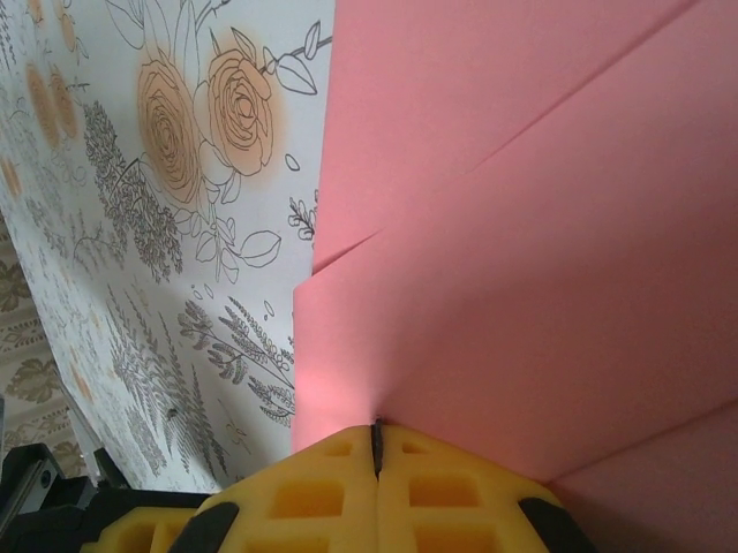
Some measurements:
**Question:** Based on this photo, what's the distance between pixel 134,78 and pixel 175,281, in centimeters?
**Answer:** 6.5 centimeters

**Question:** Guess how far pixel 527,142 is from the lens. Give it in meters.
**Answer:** 0.054 meters

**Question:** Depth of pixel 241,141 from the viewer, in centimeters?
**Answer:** 10.0 centimeters

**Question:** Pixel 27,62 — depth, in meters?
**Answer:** 0.215 meters

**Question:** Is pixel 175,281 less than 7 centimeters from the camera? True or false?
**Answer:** false

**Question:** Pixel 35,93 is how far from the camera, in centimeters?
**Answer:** 22.2 centimeters

